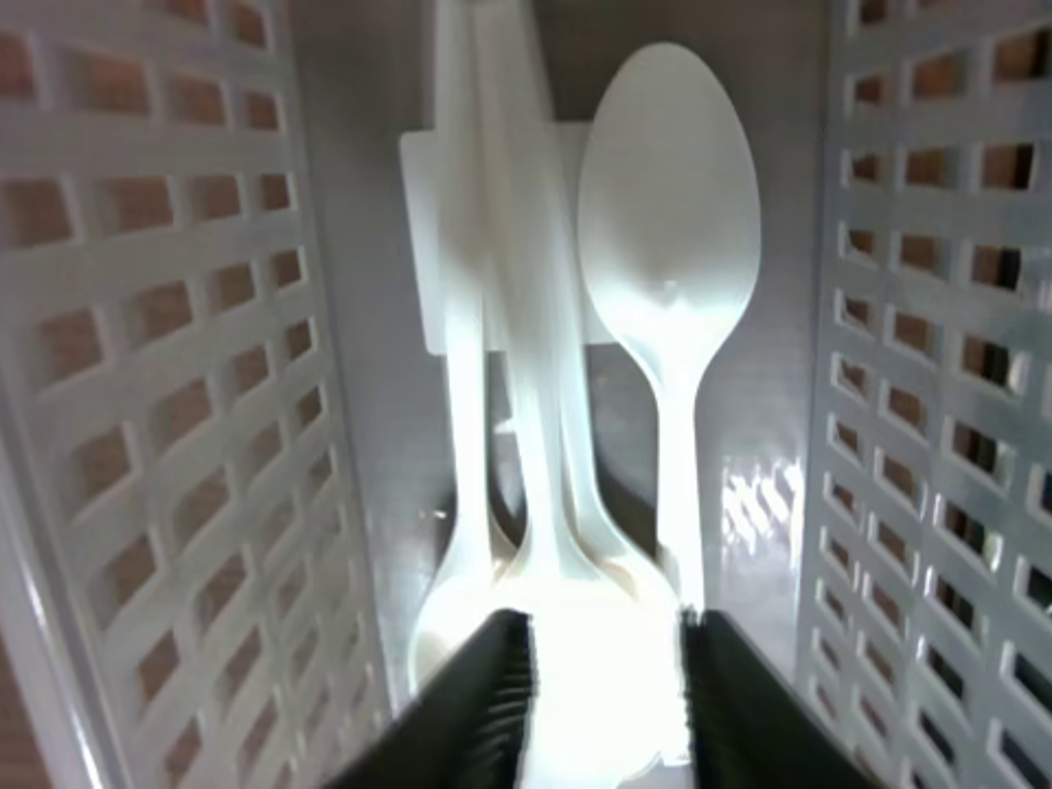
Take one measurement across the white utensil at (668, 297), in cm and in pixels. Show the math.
True size ≈ 11.7 cm
Endpoints: (668, 44), (668, 575)
Size in pixels = 575 - 44 = 531 px
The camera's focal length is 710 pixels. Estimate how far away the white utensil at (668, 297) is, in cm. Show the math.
Depth = focal length × true size / size in pixels = 710 × 11.7 / 531 = 15.6 cm
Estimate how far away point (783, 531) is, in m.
0.17
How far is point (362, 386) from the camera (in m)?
0.16
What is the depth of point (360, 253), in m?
0.15
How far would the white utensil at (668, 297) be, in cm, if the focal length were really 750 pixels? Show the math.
Depth = focal length × true size / size in pixels = 750 × 11.7 / 531 = 16.5 cm
